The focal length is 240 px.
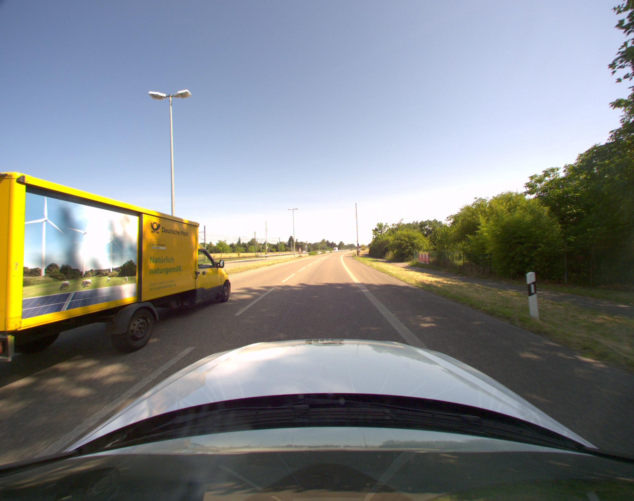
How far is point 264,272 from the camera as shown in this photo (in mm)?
16763

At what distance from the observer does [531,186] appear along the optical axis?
20.0m

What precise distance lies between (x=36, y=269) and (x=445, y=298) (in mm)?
8315

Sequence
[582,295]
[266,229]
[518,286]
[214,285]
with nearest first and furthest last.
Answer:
[214,285] < [582,295] < [518,286] < [266,229]

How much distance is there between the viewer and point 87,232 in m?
2.91

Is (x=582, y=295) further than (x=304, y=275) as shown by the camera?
No

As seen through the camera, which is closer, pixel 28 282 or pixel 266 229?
pixel 28 282

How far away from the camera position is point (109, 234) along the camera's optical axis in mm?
3209

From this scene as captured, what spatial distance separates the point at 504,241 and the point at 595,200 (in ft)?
27.5

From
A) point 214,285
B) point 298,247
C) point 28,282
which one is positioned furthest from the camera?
point 298,247

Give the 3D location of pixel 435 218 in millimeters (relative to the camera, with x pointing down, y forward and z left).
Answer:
(-10043, 78063, -37639)

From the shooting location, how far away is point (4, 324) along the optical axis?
2.17 m

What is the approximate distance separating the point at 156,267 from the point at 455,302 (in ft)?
23.3

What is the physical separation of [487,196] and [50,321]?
88.8 feet

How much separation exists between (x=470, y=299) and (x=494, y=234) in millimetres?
9908

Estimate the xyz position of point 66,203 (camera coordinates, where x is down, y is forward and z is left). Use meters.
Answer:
(-0.52, 2.72, 2.92)

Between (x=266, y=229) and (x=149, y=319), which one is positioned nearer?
(x=149, y=319)

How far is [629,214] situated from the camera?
1026 centimetres

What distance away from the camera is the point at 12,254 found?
224 centimetres

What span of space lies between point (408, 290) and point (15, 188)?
29.6 feet

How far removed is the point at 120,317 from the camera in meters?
3.84

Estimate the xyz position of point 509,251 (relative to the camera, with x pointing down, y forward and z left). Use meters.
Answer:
(0.13, 13.66, -10.83)

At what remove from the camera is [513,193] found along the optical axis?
17954 mm
